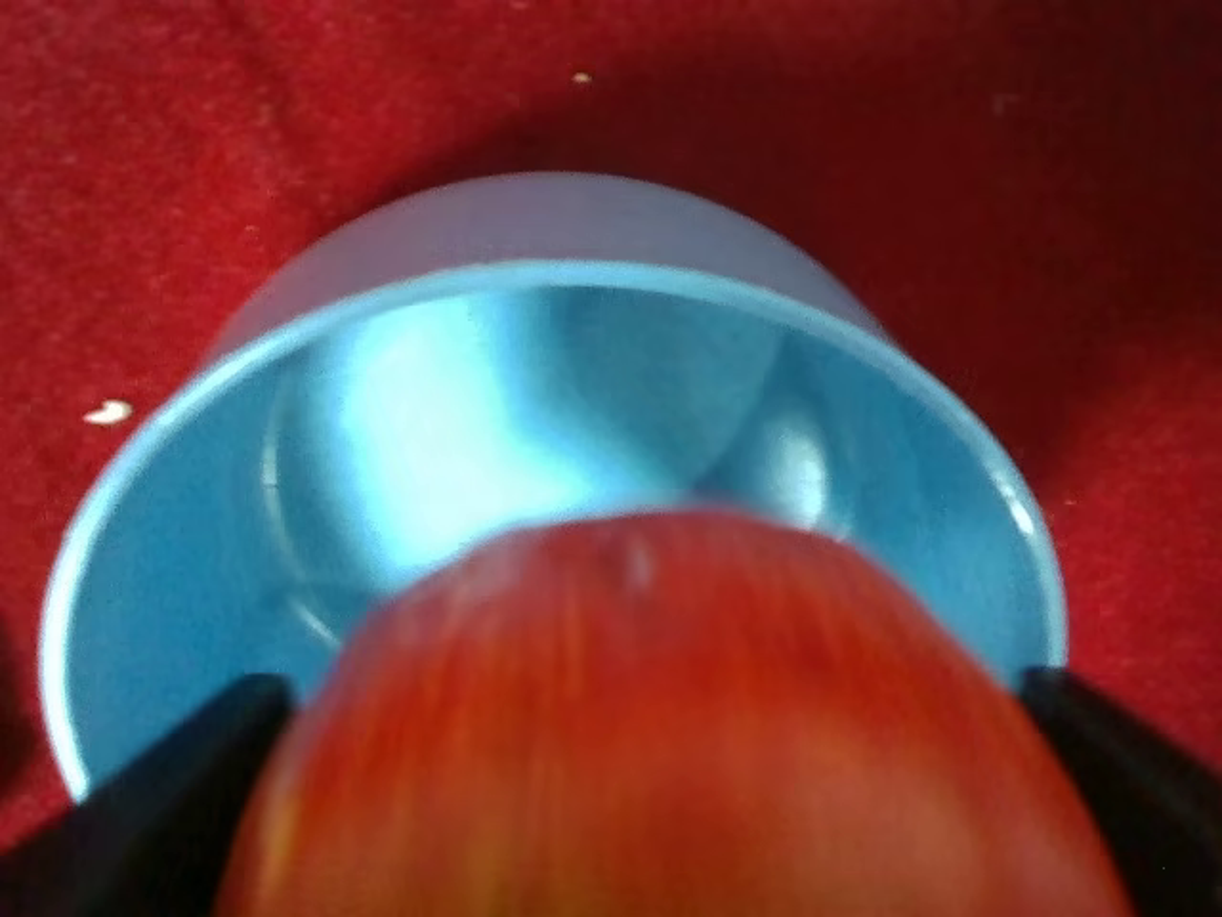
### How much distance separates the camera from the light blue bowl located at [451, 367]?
Roughly 16.4 cm.

